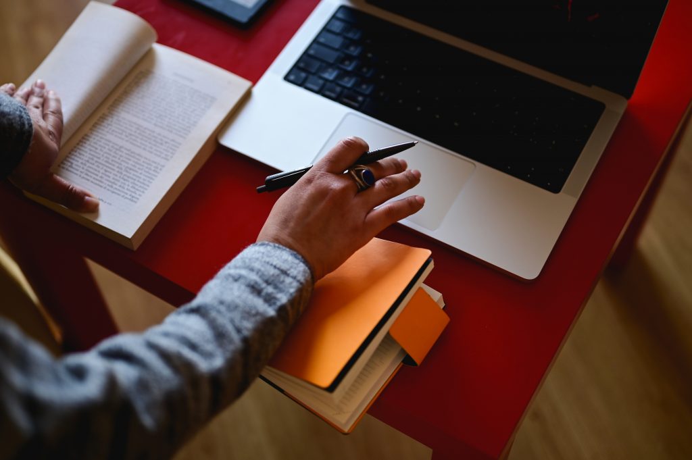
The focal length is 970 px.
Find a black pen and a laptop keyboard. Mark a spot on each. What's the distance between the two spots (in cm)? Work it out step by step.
Black pen: at (299, 173), depth ≈ 78.5 cm
Laptop keyboard: at (448, 97), depth ≈ 85.1 cm
Offset across the image ≈ 14.6 cm
Depth offset = 85.1 - 78.5 = 6.6 cm
Total distance = sqrt(offset across the image^2 + depth offset^2) = sqrt(14.6^2 + 6.6^2) = 16.0 cm
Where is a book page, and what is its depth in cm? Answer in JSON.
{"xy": [146, 135], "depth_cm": 83.3}
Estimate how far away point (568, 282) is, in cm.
78.0
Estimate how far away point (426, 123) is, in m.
0.843
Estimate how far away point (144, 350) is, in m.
0.635
